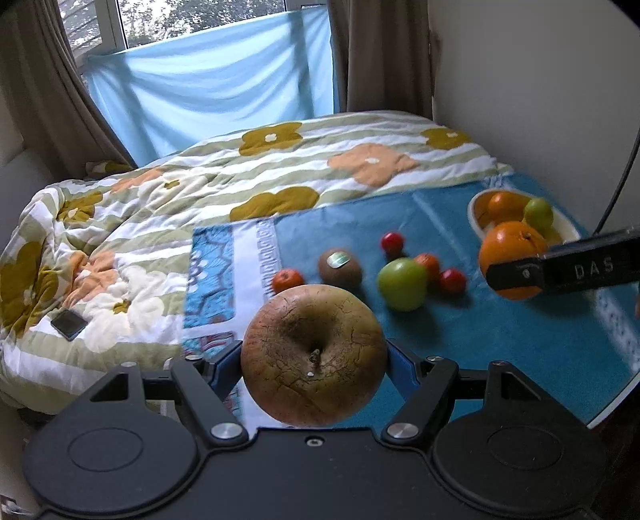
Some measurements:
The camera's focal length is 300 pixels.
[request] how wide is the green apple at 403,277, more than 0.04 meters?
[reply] Yes
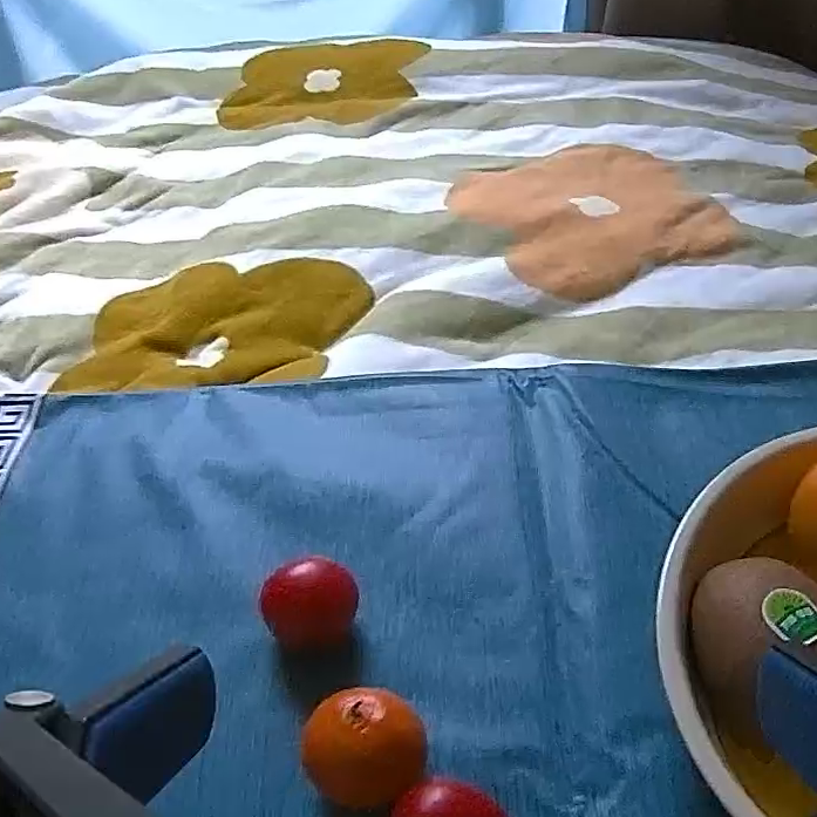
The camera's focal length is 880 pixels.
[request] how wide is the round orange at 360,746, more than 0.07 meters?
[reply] No
